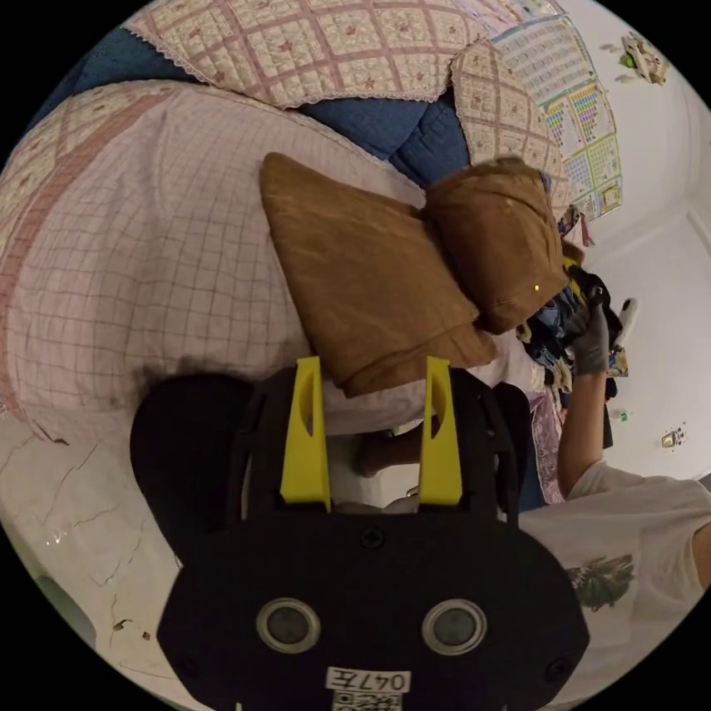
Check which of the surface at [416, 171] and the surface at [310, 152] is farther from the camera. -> surface at [416, 171]
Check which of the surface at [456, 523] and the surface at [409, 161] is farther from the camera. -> surface at [409, 161]
